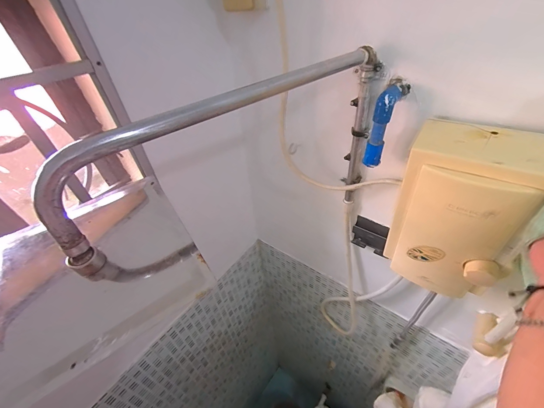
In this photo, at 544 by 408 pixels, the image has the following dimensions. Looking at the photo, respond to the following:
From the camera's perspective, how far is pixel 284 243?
896 mm

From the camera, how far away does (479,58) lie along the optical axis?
33.7 centimetres

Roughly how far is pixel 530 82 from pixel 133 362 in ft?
3.221

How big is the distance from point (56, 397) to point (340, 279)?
0.767 m

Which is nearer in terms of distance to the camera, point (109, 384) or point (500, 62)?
point (500, 62)

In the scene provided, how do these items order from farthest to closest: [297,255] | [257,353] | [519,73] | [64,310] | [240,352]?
1. [257,353]
2. [240,352]
3. [297,255]
4. [64,310]
5. [519,73]

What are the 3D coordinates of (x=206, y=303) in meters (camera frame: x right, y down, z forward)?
(-0.224, 0.340, 0.860)

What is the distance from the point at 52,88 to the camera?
0.369 metres

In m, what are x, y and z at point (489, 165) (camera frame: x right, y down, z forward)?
(0.260, -0.046, 0.300)

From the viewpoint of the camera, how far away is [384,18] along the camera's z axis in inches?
14.70

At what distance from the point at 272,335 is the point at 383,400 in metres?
0.781

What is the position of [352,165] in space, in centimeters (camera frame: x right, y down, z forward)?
(16.5, -7.9, 51.7)

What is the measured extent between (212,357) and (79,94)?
1020mm

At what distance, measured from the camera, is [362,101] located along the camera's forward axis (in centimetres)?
43.1

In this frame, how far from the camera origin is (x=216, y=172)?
712 millimetres

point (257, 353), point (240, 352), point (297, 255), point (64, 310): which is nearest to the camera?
point (64, 310)

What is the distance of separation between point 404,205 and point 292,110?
291 mm

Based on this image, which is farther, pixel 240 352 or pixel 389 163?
pixel 240 352

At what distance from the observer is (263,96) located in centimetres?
30.1

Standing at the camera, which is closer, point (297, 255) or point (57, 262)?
point (57, 262)

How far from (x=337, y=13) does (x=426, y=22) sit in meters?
0.130

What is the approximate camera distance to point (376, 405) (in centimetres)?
86.5

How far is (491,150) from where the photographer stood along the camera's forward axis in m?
0.312
